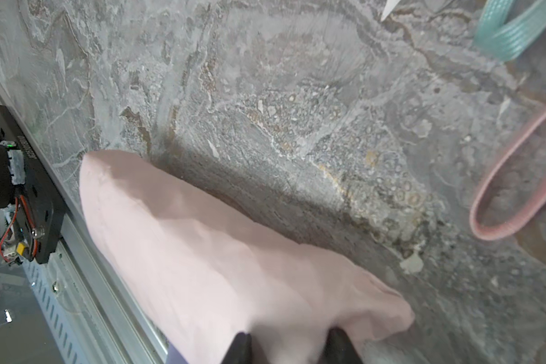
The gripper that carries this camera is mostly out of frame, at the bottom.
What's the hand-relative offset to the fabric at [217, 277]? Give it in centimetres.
left 2.7 centimeters, up 1.2 centimeters, forward 1.6 centimeters
